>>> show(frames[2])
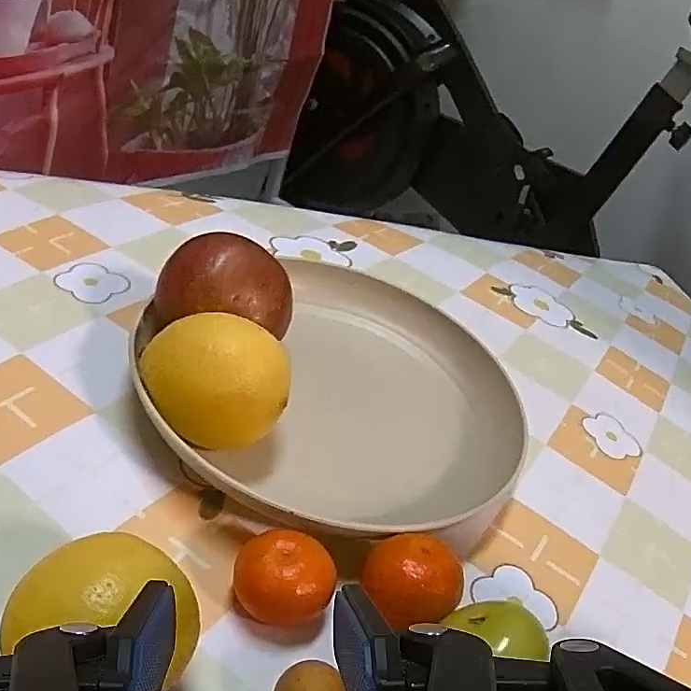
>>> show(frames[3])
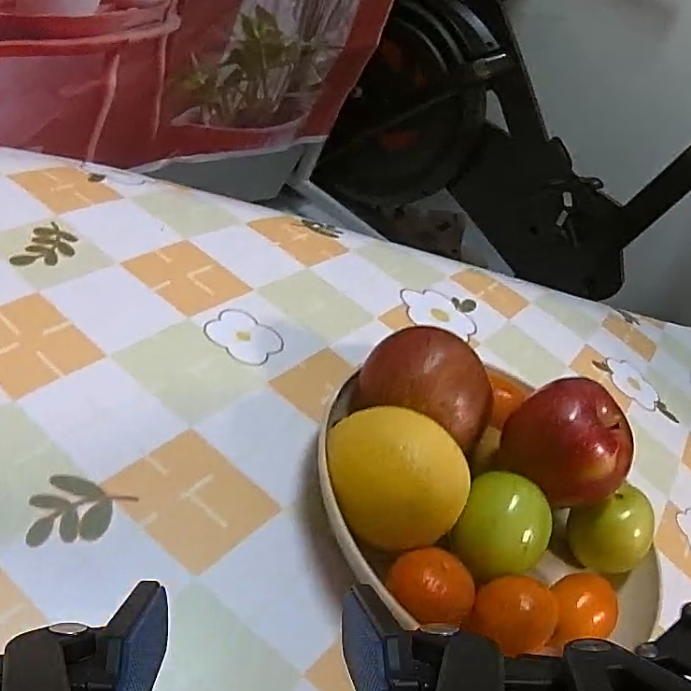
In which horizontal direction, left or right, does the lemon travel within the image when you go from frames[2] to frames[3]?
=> right
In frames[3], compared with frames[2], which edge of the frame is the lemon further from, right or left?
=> left
